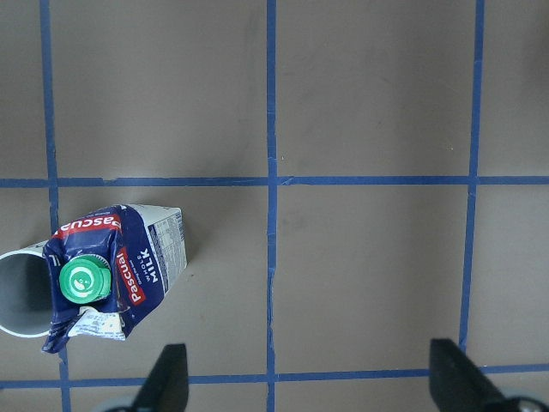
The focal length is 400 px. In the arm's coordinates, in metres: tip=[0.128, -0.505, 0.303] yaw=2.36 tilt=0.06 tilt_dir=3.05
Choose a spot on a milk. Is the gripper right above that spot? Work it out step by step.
Milk: pixel (112, 271)
Going straight down, the gripper lands at: (274, 242)
Offset right in the image ≈ -0.118 m
Offset up in the image ≈ 0.010 m (measured parallel to the ground, though from here the point appears below the landing spot)
Image right, in the arm's axes = (cos(yaw), sin(yaw)) = (cos(2.36), sin(2.36)) = (-0.710, 0.704)
Image up, in the arm's axes = (-sin(yaw), cos(yaw)) = (-0.704, -0.710)
Move = offset right × image right + offset up × image up = -0.118 × (-0.710, 0.704) + 0.010 × (-0.704, -0.710) = (0.077, -0.090) m
Goal = tip + move = (0.128, -0.505) + (0.077, -0.090) = (0.205, -0.595) m
Length of the move = √(0.077² + (-0.090)²) = 0.118 m
Lined up (within 0.02 m)? 0.118 ≥ 0.02, so no
